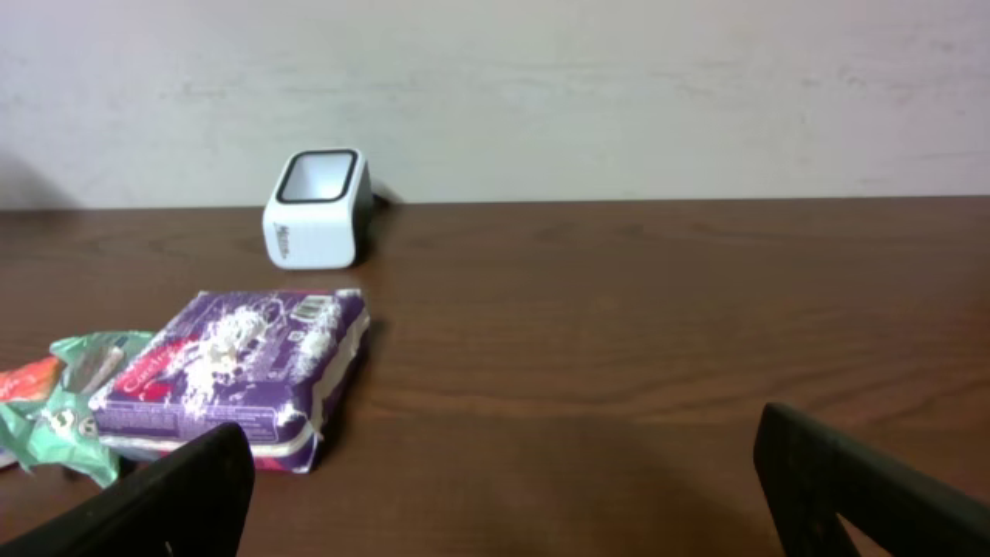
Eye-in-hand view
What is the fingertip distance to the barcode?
271 millimeters in a straight line.
